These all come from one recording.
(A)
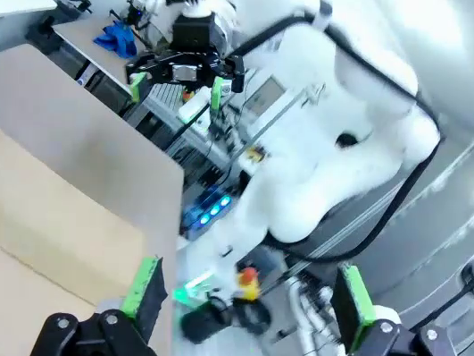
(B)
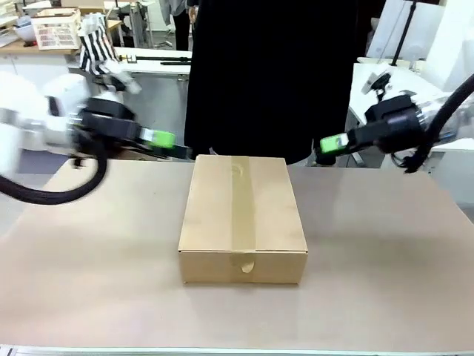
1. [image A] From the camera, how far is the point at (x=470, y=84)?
7.2 feet
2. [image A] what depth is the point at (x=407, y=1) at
7.1 feet
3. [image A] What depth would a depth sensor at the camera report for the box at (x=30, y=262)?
0.9 feet
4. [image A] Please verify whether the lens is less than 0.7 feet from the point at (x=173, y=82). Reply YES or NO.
NO
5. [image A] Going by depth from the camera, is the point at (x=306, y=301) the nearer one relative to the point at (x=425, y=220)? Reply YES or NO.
YES
